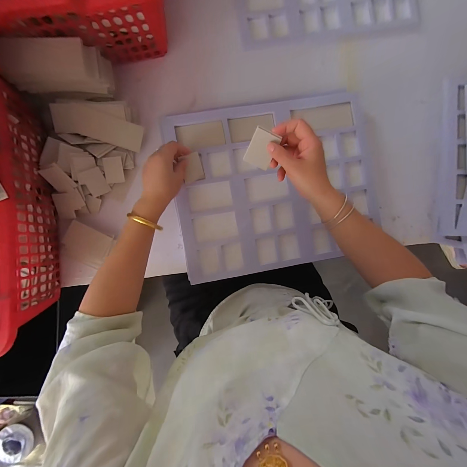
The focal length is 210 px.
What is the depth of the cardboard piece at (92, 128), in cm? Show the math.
Edges: (50, 114), (143, 136)
Real span ≈ 19.6 cm
Span in pixels = sqrt((143 - 50)^2 + (136 - 114)^2) = 96 px
Distance = focal length * real span / span in pixels = 210 * 19.6 / 96 = 42.9 cm
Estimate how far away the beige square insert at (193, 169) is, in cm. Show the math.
Edges: (188, 154), (195, 181)
Real span ≈ 5.8 cm
Span in pixels = sqrt((195 - 188)^2 + (181 - 154)^2) = 28 px
Distance = focal length * real span / span in pixels = 210 * 5.8 / 28 = 43.5 cm
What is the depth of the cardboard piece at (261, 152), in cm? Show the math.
Edges: (270, 131), (254, 167)
Real span ≈ 6.3 cm
Span in pixels = sqrt((270 - 254)^2 + (167 - 131)^2) = 39 px
Distance = focal length * real span / span in pixels = 210 * 6.3 / 39 = 33.9 cm
